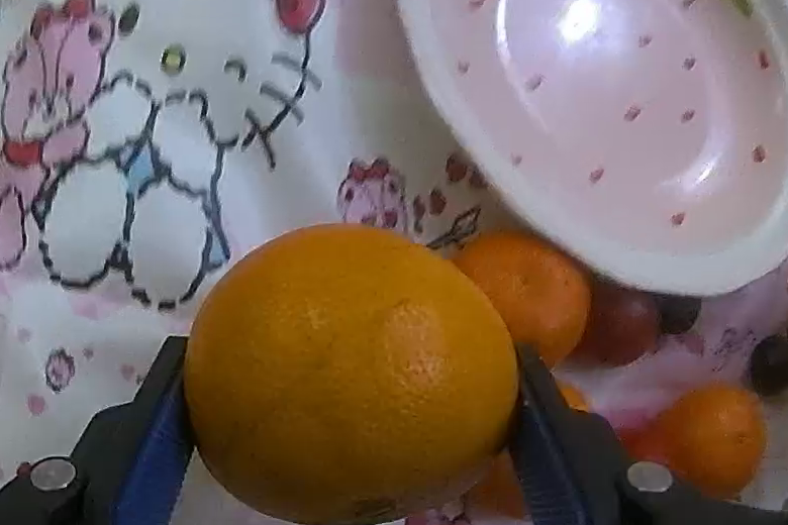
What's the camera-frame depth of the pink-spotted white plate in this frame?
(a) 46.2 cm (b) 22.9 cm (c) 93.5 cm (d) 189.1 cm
b

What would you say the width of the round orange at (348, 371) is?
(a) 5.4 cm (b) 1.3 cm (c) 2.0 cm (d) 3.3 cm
a

